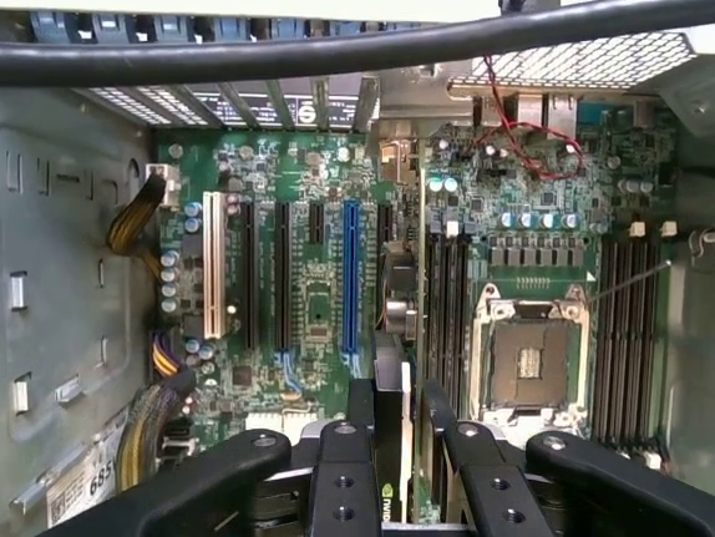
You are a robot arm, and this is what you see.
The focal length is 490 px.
**Question:** Give me the range from the camera to the gpu located at (393, 466).
**Answer:** About 14 centimeters.

**Question:** Is the spot at (508, 422) at less than 50 centimeters from the camera? (Y/N)
**Answer:** Y

**Question:** Compute the depth of the spot at (278, 270) in camera coordinates.
**Answer:** 30 centimeters, roughly.

**Question:** The spot at (69, 496) is how far from the camera?
**Answer:** Close to 21 centimeters.

**Question:** Is the spot at (487, 87) in excess of 54 centimeters from the lens? (Y/N)
**Answer:** N

**Question:** depth from camera for the spot at (255, 199)
**Answer:** I'd say 30 centimeters.

**Question:** Let me check the distance from the spot at (487, 87) to the gpu located at (393, 466).
**Answer:** It's about 21 centimeters.

